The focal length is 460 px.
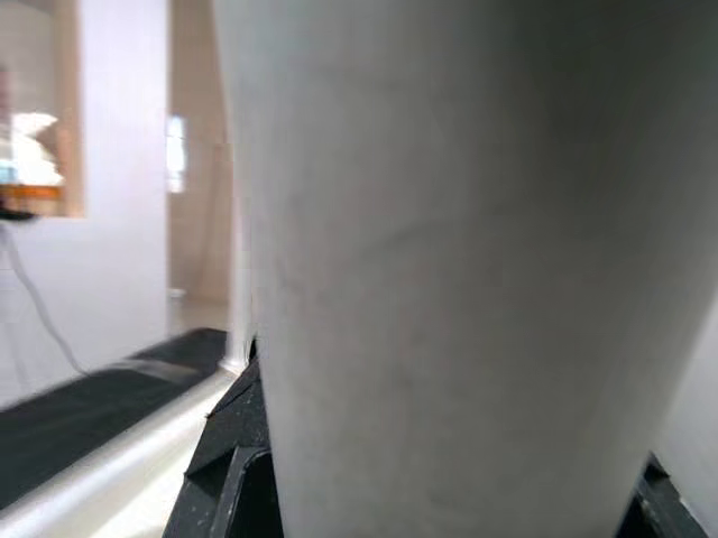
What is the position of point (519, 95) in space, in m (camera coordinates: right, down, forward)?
(0.014, -0.015, 0.040)

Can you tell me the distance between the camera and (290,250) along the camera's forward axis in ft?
0.168

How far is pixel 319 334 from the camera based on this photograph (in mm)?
52

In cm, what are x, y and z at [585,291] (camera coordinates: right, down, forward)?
(2.3, 0.3, 4.5)

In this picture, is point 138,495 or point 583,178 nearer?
point 583,178

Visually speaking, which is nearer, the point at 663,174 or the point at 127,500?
the point at 663,174

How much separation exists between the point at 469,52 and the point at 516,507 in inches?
2.02

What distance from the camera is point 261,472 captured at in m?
0.066

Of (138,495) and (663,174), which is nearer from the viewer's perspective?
(663,174)

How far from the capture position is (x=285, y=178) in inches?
1.93

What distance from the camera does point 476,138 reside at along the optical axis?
4.1 cm

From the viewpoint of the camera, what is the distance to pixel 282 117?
1.86 inches

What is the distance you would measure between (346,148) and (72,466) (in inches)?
22.23

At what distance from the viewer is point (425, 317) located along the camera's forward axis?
4.7 centimetres

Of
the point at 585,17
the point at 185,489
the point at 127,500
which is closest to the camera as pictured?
the point at 585,17

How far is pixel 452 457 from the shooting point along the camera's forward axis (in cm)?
5.2

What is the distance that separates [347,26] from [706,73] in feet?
0.107

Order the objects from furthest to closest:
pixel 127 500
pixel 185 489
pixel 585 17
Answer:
pixel 127 500 > pixel 185 489 > pixel 585 17

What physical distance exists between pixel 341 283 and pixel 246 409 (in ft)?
0.123

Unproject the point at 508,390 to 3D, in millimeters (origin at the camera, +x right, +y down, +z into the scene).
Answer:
(16, 14, 49)

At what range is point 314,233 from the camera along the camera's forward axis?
0.160 ft

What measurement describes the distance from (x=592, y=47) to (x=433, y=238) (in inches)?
0.85
